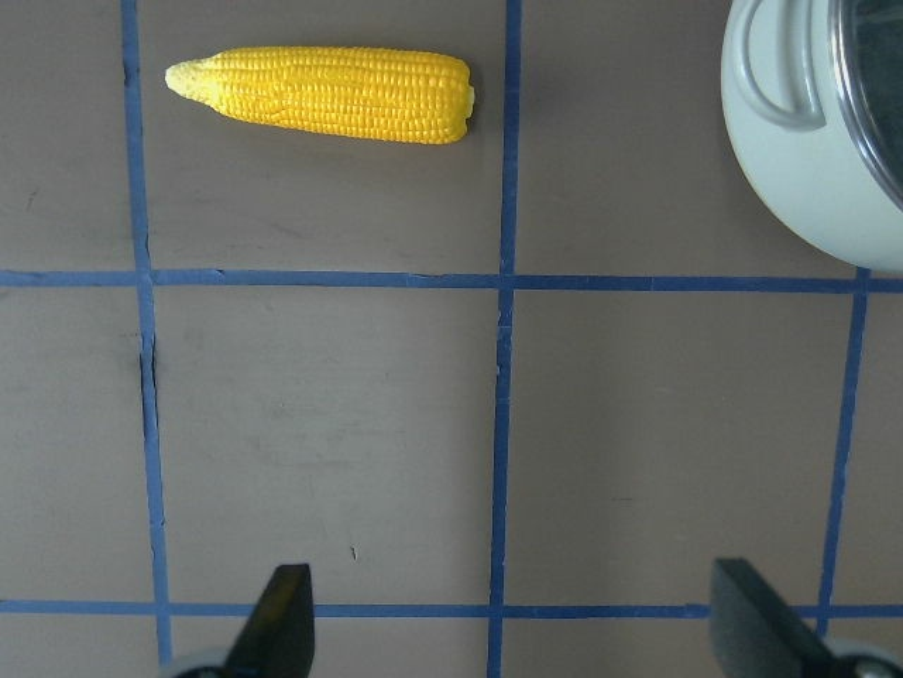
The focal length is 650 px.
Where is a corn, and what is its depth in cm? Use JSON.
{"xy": [323, 93], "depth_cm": 37.3}
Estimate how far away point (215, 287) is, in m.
0.432
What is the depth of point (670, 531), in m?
0.463
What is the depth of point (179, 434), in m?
0.447
